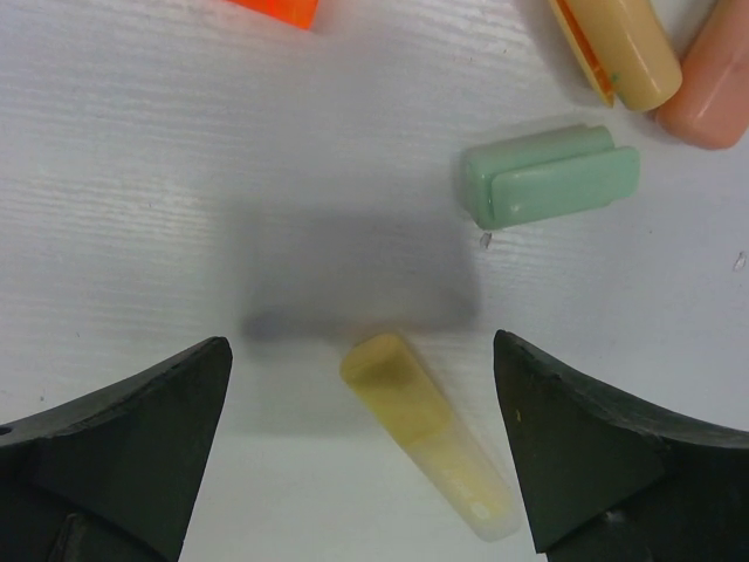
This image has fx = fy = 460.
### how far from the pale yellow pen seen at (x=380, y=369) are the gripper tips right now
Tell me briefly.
1.1 cm.

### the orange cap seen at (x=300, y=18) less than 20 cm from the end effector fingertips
yes

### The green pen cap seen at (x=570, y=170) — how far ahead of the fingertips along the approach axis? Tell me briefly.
About 2.4 cm.

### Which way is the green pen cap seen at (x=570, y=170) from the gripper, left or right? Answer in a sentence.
Pretty sure it's right.

